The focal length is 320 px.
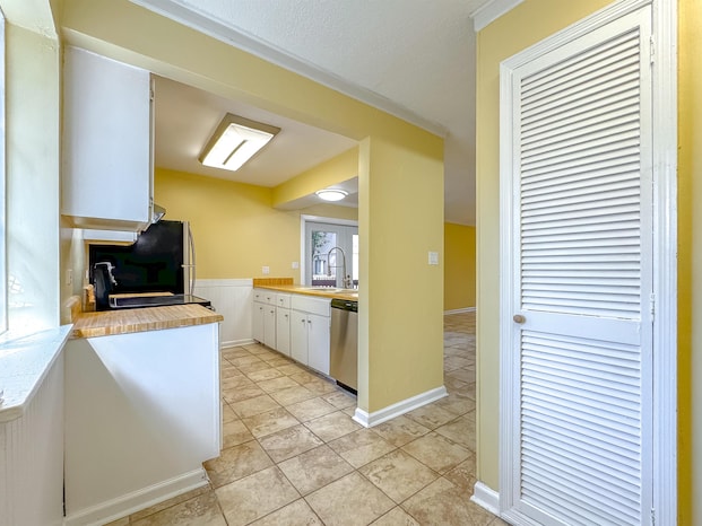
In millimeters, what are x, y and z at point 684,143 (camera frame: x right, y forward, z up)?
(1086, 1030, 389)

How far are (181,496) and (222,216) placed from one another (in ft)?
11.0

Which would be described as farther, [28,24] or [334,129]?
[334,129]

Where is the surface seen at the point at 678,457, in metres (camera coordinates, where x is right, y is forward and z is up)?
(1.06, 1.02, -0.63)

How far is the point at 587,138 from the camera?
3.94 ft

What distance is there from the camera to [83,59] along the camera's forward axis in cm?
144

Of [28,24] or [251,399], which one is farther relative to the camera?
[251,399]

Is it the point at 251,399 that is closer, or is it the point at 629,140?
the point at 629,140

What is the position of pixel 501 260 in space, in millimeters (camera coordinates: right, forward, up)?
(688, 1445, 13)

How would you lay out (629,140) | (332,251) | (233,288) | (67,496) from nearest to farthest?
1. (629,140)
2. (67,496)
3. (233,288)
4. (332,251)

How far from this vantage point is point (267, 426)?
2237mm

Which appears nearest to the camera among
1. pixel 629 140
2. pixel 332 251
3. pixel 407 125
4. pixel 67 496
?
pixel 629 140

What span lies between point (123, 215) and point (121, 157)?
0.91 feet

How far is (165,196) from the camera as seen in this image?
3.86m

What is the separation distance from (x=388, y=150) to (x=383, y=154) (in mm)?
60

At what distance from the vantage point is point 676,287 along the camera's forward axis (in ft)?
3.32

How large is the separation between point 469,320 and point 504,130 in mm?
5974

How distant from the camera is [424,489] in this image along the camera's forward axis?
162cm

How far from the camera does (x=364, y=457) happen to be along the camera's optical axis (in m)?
1.88

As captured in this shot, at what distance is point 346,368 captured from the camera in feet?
9.14

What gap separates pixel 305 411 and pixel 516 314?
1792 mm

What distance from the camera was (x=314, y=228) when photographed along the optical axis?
17.1 ft

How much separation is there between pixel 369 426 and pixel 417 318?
895 millimetres
